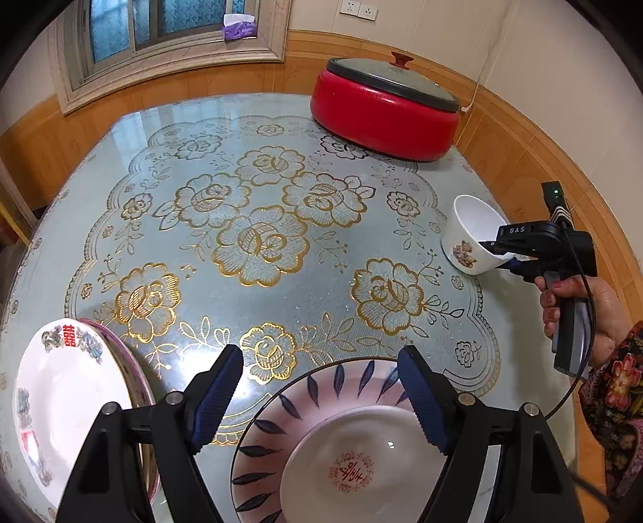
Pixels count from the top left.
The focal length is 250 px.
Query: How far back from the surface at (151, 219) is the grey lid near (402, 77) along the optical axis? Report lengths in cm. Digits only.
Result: 4.5
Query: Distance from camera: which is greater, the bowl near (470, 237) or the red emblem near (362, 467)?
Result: bowl
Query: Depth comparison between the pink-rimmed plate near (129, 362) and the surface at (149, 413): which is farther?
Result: pink-rimmed plate near (129, 362)
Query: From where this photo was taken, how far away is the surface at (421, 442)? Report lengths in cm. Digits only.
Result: 13.7
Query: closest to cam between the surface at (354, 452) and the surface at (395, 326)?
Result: surface at (354, 452)
